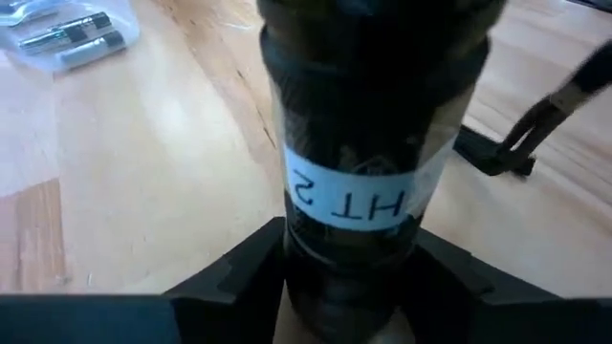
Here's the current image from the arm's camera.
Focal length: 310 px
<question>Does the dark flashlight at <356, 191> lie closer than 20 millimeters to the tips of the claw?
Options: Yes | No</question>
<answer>No</answer>
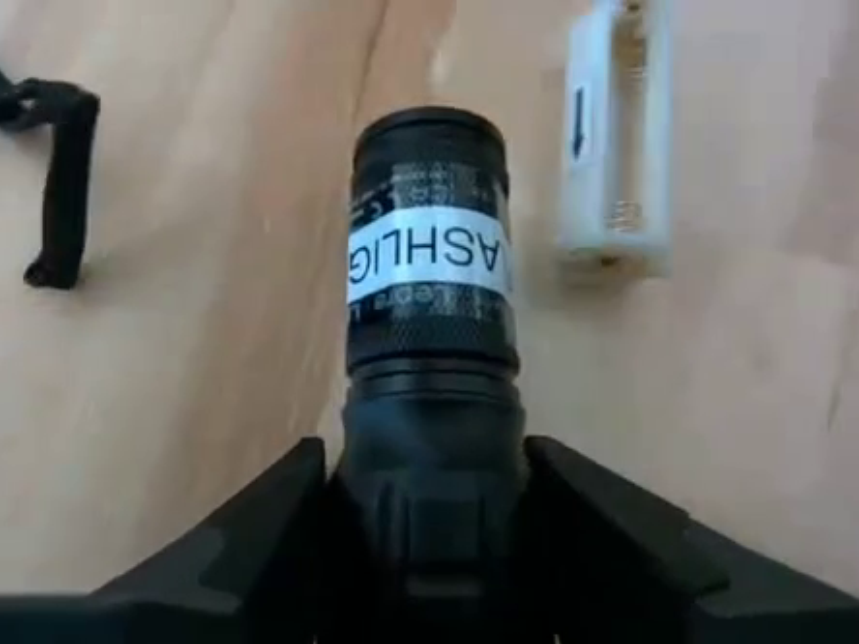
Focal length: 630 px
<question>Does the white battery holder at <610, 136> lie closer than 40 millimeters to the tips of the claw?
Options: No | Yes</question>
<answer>No</answer>
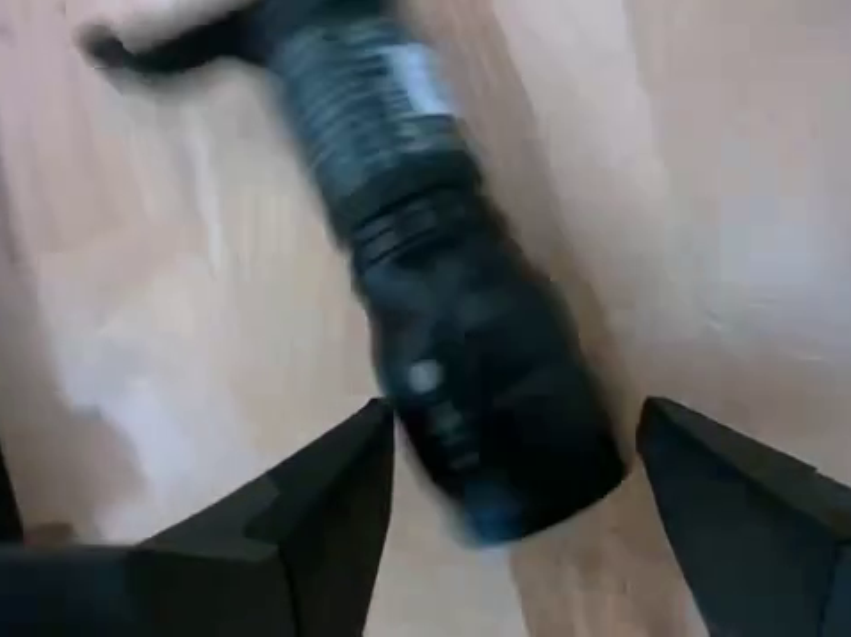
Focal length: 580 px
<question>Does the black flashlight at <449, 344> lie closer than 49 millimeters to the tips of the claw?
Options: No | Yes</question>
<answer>Yes</answer>
